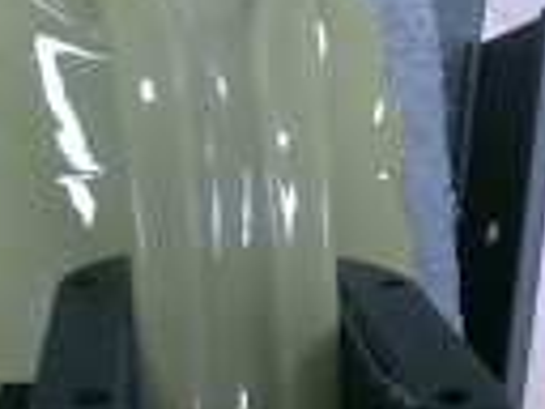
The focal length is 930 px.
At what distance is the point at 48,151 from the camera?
0.10m

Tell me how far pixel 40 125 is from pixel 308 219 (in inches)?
1.34

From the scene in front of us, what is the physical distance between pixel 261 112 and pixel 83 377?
1.26 inches

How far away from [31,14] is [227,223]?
0.04m

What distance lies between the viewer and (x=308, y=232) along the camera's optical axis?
0.09 m

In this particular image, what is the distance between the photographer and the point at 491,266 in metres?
0.14

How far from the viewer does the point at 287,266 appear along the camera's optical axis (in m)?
0.09

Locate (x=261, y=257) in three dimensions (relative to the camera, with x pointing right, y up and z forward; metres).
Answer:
(-0.001, -0.005, 0.089)

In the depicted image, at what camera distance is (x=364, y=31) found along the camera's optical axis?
123mm

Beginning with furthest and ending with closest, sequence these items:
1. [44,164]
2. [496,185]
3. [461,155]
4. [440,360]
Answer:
[461,155]
[496,185]
[44,164]
[440,360]

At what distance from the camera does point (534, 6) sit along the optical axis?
173mm

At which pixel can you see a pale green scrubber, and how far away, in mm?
(185, 134), 90 mm

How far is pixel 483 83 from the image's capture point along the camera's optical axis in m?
0.17

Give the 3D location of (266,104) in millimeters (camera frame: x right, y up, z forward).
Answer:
(-1, 10, 93)

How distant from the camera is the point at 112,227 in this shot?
101 millimetres

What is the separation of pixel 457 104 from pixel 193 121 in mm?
91

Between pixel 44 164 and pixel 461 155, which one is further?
pixel 461 155

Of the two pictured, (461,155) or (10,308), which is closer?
(10,308)
